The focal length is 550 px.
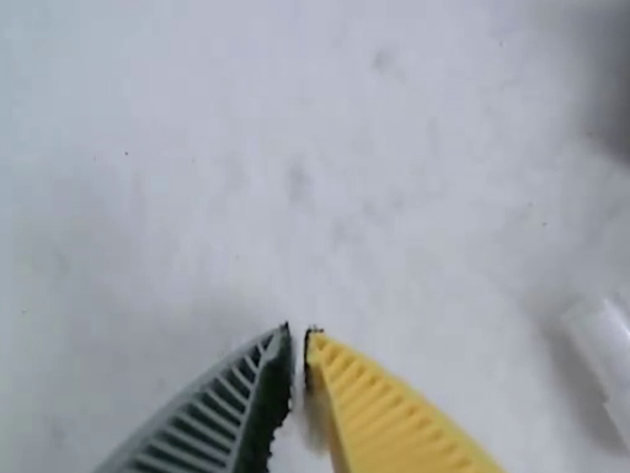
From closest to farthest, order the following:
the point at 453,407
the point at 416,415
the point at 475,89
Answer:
the point at 416,415 < the point at 453,407 < the point at 475,89

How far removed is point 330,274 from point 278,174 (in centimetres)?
4.4

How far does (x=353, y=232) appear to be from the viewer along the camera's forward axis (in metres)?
0.186

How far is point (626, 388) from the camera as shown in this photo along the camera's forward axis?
5.36 inches

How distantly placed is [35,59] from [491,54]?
19.3 centimetres

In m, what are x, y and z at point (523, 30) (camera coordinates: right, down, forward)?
(0.080, -0.079, 0.211)

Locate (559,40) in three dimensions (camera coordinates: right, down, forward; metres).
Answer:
(0.091, -0.073, 0.206)

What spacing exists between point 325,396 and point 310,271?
0.073 metres

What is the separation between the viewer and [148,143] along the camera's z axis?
217 millimetres

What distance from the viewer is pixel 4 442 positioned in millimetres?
175

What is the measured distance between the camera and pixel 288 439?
16.0cm

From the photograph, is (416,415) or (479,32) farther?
(479,32)

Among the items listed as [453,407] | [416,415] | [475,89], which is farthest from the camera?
[475,89]

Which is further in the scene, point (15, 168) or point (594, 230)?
point (15, 168)

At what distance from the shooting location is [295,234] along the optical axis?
18.9cm

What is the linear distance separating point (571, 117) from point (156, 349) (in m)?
0.160

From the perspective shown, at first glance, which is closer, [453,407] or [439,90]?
[453,407]

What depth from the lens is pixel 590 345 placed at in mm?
150

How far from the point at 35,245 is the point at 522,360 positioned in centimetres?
17.0

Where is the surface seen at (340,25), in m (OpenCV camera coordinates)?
(0.010, -0.086, 0.227)

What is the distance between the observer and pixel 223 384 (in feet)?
0.348

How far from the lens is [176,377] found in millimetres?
174

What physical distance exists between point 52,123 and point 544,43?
0.642ft
